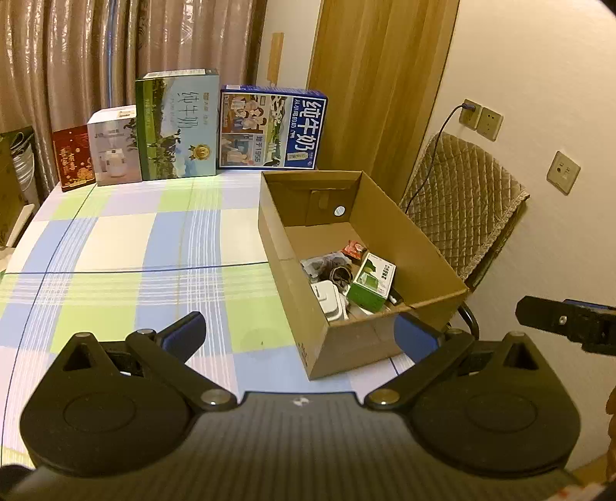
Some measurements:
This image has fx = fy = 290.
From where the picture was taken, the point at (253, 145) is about 73 centimetres away.
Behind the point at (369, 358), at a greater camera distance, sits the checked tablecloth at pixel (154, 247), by 14 centimetres.
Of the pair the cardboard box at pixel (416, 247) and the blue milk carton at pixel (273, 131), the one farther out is the blue milk carton.
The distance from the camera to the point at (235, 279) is 47 centimetres.
